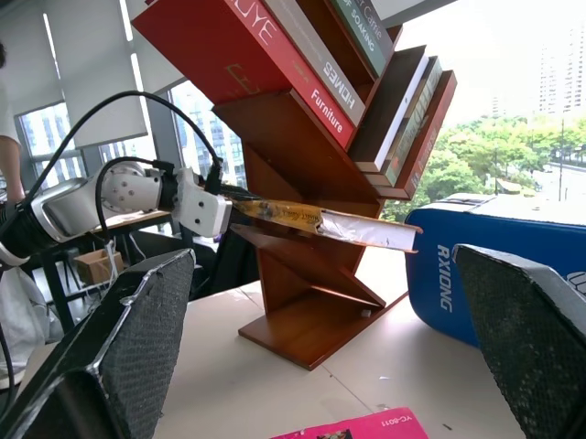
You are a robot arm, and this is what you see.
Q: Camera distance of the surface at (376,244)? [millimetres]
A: 333 mm.
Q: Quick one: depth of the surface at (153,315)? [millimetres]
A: 74 mm.
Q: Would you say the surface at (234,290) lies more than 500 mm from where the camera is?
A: Yes.
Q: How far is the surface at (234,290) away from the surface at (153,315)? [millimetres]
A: 644 mm.
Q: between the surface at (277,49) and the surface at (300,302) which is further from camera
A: The surface at (300,302).
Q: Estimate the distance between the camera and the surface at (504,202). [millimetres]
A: 410 mm.
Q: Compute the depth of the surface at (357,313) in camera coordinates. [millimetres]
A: 545 mm.
